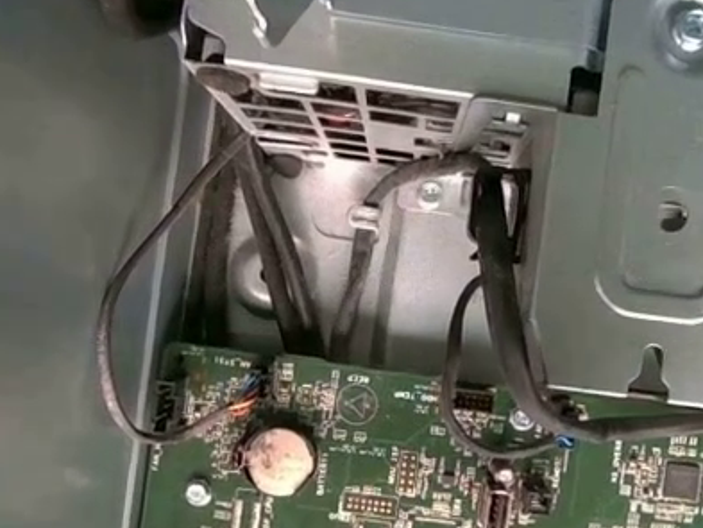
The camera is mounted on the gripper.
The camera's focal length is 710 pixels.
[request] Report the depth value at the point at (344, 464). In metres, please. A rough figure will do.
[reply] 0.21 metres
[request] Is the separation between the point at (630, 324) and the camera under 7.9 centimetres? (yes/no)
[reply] no
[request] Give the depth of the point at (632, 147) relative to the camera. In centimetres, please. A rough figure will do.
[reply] 13 centimetres
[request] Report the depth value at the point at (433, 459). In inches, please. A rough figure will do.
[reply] 8 inches
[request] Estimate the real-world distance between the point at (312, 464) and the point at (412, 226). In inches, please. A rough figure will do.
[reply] 3 inches
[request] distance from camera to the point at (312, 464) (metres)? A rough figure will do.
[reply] 0.21 metres
